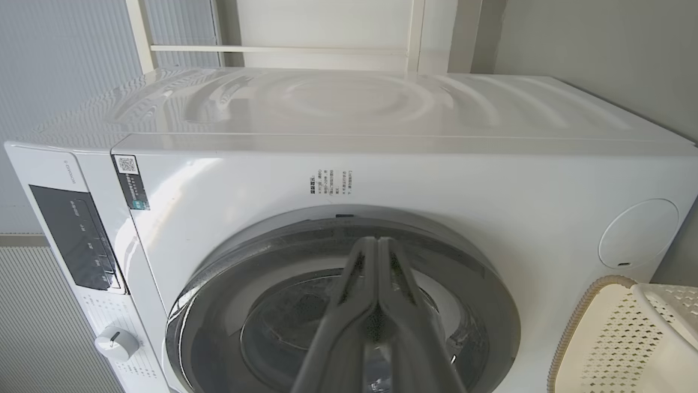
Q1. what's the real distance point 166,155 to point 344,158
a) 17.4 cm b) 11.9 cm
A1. a

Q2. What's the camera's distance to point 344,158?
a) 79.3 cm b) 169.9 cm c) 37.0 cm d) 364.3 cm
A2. c

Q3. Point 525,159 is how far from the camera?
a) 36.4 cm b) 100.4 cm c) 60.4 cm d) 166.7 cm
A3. a

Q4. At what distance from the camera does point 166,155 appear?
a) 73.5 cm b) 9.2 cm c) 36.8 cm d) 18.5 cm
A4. c

